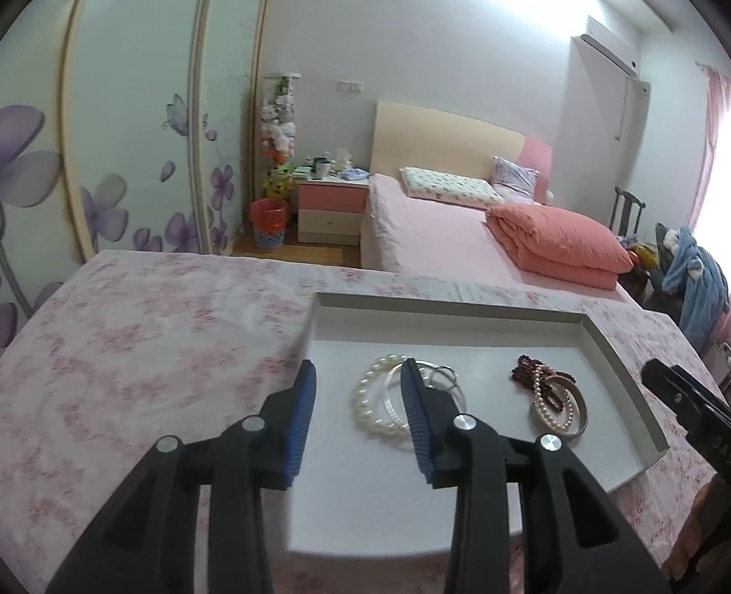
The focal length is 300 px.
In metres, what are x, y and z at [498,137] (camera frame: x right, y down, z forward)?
(1.015, -1.209, 1.836)

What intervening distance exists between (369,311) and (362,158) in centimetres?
200.9

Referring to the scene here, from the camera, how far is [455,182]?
1782mm

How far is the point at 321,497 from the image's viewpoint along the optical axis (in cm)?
14.5

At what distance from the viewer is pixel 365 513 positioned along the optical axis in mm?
140

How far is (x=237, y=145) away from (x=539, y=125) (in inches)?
90.97

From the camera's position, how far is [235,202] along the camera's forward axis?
176.8 centimetres

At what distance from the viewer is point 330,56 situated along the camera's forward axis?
5.023 ft

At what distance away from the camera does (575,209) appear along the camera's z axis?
220.1 centimetres

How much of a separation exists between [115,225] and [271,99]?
139.3 cm

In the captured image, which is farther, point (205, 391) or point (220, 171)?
point (220, 171)

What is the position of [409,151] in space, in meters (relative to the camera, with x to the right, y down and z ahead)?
(0.319, -1.036, 1.908)

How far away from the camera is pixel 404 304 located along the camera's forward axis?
26.8 cm

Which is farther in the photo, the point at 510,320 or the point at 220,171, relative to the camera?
the point at 220,171

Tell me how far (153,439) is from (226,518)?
0.552 feet

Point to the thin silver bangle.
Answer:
(390, 409)

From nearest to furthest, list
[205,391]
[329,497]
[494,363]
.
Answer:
1. [329,497]
2. [205,391]
3. [494,363]

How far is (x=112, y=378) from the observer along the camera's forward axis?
0.17 m
